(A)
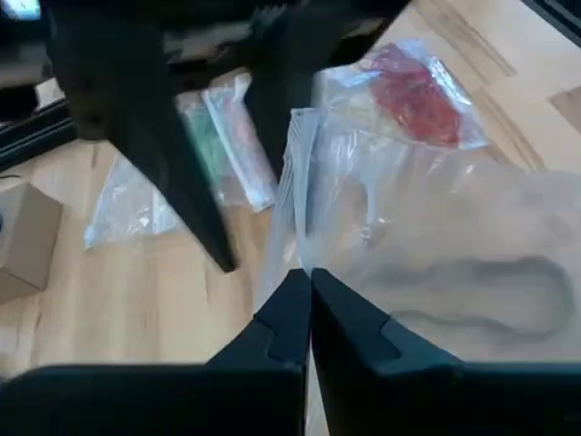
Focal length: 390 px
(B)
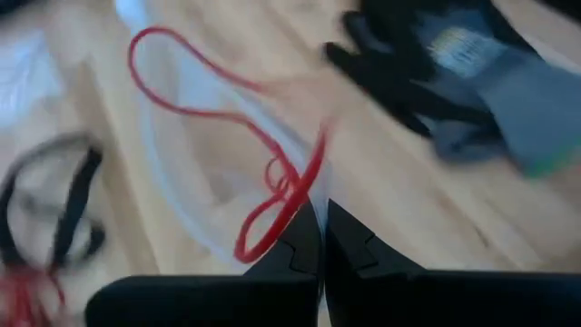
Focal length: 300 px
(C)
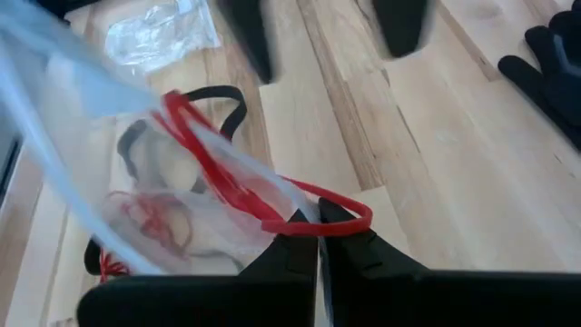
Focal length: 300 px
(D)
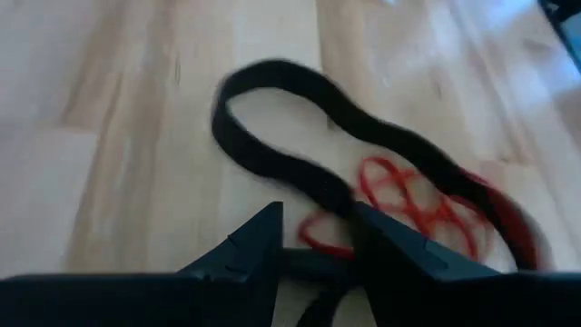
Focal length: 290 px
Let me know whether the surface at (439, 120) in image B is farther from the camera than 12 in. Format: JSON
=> {"estimate": false}
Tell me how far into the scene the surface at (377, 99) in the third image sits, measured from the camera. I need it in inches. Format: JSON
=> {"estimate_in": 11.1}
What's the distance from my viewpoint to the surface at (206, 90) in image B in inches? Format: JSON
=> {"estimate_in": 12.0}
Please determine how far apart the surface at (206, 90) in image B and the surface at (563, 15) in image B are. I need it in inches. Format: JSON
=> {"estimate_in": 12.9}
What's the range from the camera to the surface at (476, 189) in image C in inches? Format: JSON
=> {"estimate_in": 8.8}
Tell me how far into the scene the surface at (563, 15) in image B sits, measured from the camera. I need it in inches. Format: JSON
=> {"estimate_in": 9.9}
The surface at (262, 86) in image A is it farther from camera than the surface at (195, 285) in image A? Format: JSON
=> {"estimate": false}
